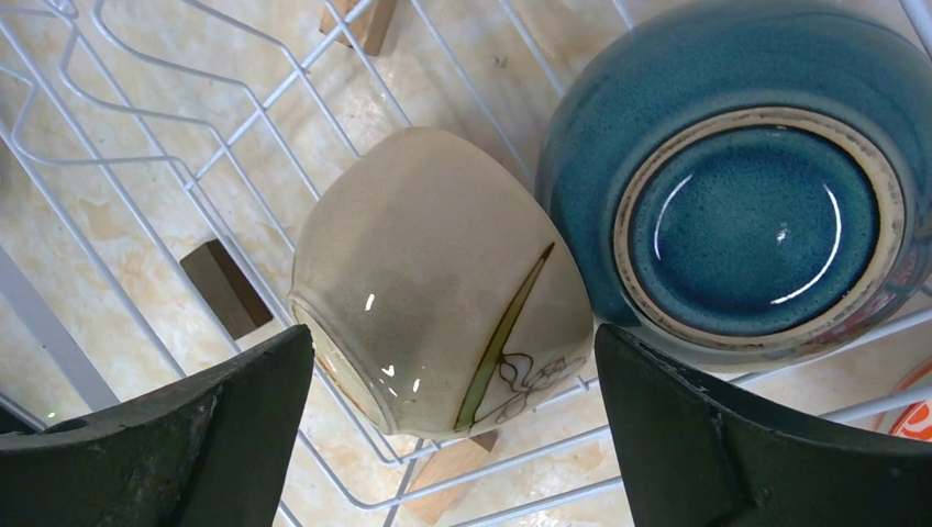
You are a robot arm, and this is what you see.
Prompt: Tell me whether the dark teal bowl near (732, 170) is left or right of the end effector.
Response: right

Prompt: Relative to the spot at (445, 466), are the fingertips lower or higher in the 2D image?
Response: higher

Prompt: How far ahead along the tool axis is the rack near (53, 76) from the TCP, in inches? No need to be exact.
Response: 8

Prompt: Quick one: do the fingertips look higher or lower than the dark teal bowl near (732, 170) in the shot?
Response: lower

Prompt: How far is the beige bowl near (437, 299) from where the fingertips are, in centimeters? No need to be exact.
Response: 3

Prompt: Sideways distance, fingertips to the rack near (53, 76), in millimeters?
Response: left: 256

